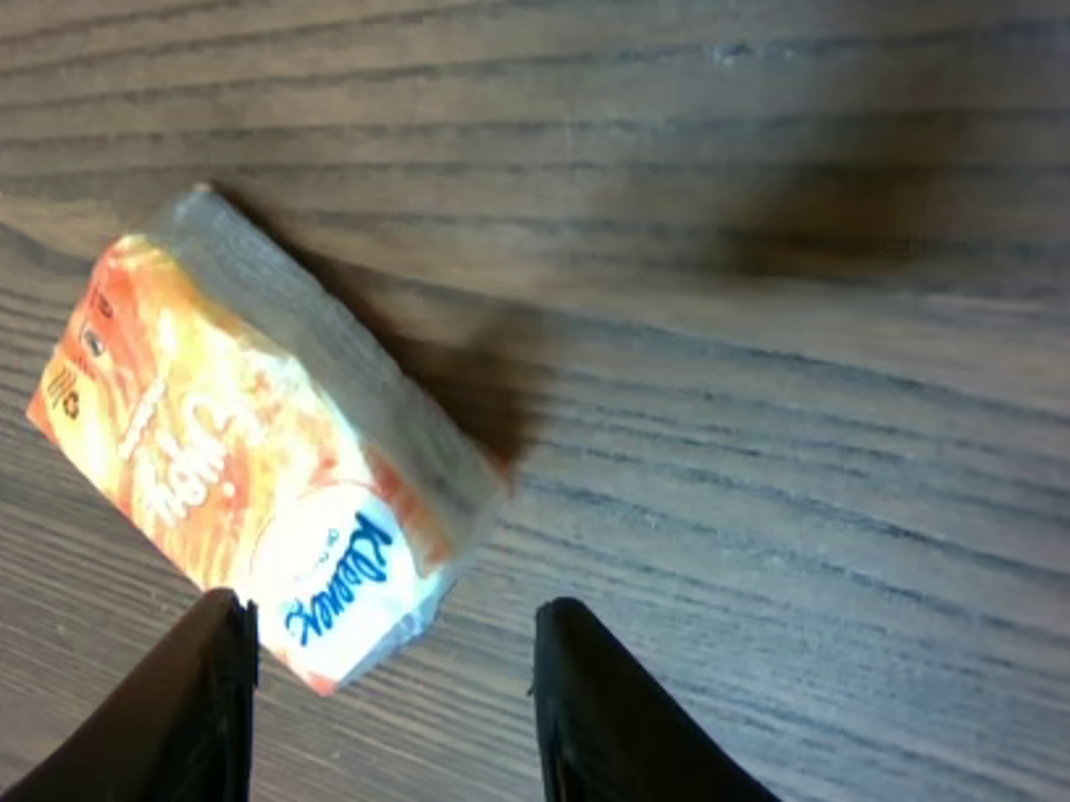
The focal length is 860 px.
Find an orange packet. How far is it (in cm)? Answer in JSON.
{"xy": [227, 403], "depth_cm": 12.7}
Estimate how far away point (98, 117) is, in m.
0.154
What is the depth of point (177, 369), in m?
0.130
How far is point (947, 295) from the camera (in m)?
0.105
